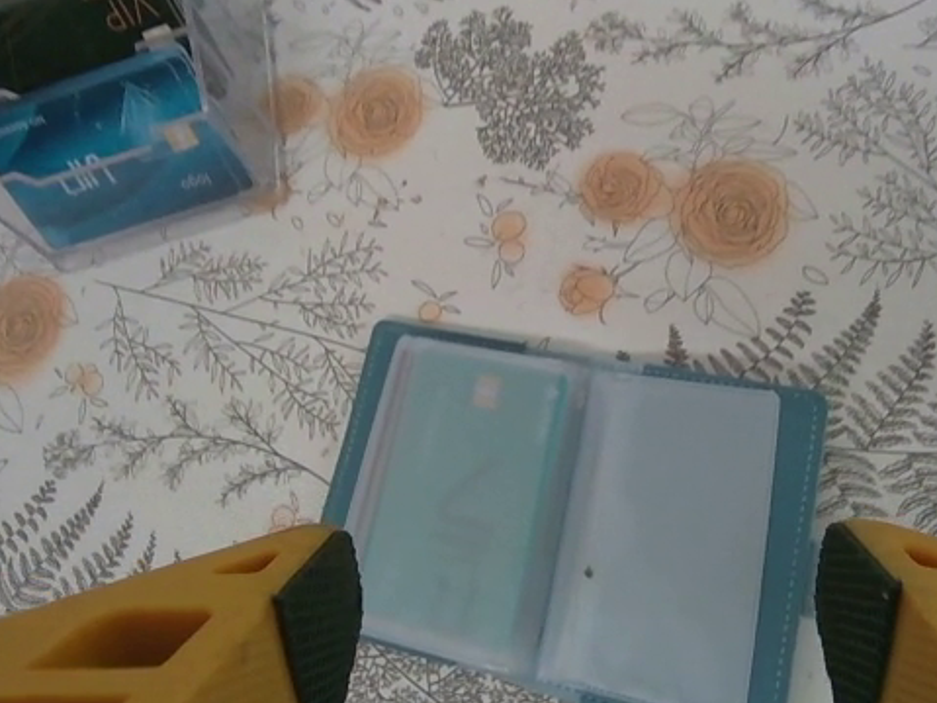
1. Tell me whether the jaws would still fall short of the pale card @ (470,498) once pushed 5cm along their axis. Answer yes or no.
yes
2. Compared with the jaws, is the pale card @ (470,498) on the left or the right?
left
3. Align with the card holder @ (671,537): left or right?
right
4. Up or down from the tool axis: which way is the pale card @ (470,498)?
down
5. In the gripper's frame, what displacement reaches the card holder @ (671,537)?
2.5cm to the right, 9.9cm down and 10.4cm forward
